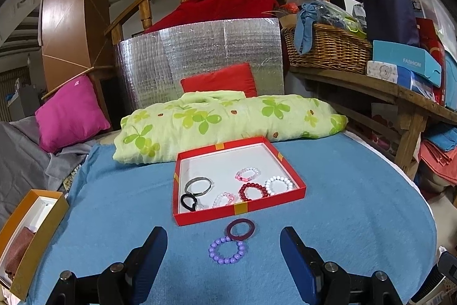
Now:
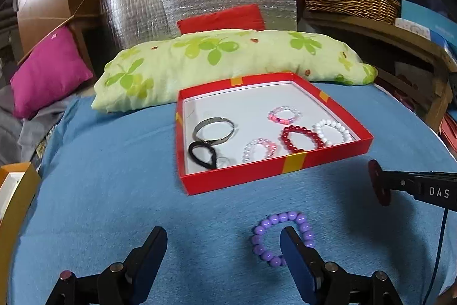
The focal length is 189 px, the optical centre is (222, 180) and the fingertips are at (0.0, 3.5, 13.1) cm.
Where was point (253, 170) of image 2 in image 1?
[216, 212]
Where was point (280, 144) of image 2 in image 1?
[239, 196]
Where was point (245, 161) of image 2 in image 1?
[213, 207]
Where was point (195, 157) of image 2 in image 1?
[184, 203]
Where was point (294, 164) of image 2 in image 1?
[243, 208]
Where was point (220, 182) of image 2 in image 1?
[197, 219]
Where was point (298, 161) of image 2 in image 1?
[244, 207]
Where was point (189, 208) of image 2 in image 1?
[177, 234]
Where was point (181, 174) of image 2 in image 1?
[174, 213]
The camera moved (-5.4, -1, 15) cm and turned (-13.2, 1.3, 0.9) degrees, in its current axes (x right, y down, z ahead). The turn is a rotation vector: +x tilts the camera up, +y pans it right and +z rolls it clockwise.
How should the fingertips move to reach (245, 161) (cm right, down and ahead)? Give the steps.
In image 1: (213, 207)
Lens distortion: small
Corrected for the turn = (213, 207) rotated by (13.2, -1.3, -0.9) degrees = (209, 163)
Disparity in x = 209 - 245 = -36 px
Pixels from centre = 209 - 222 = -13 px
Depth = (focal length * move right - pixels from centre * move ahead) / disparity = (189 * (-5.4) - (-13) * 15) / (-36) = (-1020.6 - (-195)) / (-36) = -825.6 / (-36) = 22.9 cm
Right of the camera = (x - centre x) * depth / focal length = (245 - 222) * 22.9 / 189 = 2.8 cm
Down from the camera = (y - centre y) * depth / focal length = (161 - 180) * 22.9 / 189 = -2.3 cm
Offset = (right, down, depth) - fingertips = (2.8, -2.3, 22.9) - (0.0, 3.5, 13.1) = (2.8, -5.8, 9.8) cm
Between the fingers? no
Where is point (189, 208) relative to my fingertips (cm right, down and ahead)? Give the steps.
In image 1: (177, 234)
Lens distortion: too large to triangulate
Depth ≈ 20.3 cm
Right of the camera = (x - centre x) * depth / focal length = (189 - 222) * 20.3 / 189 = -3.5 cm
Down from the camera = (y - centre y) * depth / focal length = (208 - 180) * 20.3 / 189 = 3.0 cm
Offset = (right, down, depth) - fingertips = (-3.5, 3.0, 20.3) - (0.0, 3.5, 13.1) = (-3.5, -0.5, 7.2) cm
Between the fingers? no
